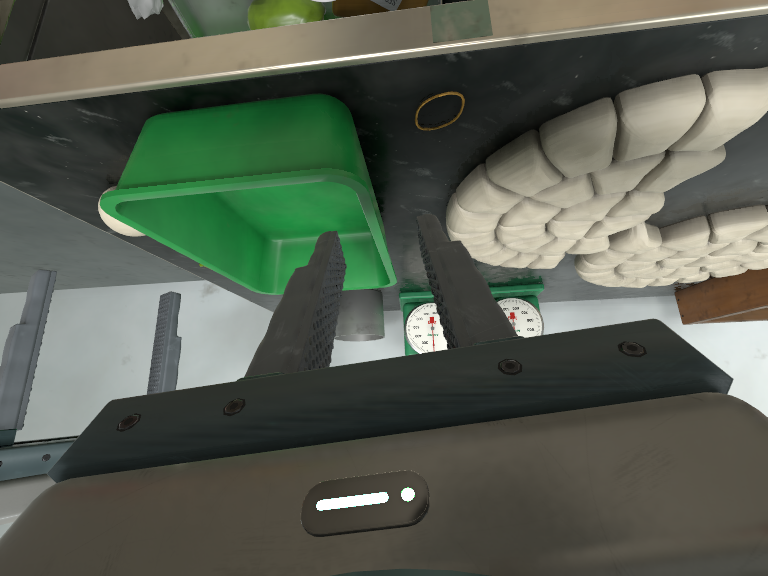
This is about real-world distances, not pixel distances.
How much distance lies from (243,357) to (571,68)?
0.992 m

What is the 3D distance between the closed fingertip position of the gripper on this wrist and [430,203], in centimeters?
20.3

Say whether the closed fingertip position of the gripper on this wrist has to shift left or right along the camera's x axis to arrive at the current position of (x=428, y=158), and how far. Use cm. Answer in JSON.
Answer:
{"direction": "right", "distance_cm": 4.2}

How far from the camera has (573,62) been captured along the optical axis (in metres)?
0.223

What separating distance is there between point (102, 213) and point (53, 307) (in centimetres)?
111.5

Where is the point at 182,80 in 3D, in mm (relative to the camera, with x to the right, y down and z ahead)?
(-131, -134, 228)

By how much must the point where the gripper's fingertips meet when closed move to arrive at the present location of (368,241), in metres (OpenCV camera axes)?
(-0.017, -0.032, 0.239)

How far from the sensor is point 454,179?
34.6 cm

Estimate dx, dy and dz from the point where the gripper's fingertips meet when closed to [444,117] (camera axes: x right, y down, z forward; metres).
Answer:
(0.048, -0.102, 0.059)

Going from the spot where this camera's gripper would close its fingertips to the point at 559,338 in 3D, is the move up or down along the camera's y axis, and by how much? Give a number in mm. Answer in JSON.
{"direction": "down", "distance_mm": 38}

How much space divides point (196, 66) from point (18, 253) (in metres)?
0.849

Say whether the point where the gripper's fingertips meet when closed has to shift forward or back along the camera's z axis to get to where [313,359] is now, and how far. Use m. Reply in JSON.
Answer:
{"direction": "back", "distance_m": 0.091}

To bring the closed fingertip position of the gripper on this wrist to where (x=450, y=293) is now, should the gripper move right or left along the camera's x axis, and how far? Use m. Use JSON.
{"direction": "right", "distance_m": 0.025}

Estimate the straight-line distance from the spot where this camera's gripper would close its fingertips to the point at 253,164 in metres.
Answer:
0.094

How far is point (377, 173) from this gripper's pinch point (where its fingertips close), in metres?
0.150

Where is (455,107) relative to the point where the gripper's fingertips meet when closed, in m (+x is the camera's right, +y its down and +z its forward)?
(0.054, -0.105, 0.050)

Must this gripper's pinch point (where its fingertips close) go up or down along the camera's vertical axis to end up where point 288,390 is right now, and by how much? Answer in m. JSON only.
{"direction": "down", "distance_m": 0.049}

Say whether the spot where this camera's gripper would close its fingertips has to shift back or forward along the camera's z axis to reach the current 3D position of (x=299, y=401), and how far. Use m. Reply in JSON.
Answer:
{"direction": "back", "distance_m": 0.133}

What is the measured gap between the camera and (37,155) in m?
0.292

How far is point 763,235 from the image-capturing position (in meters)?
0.437
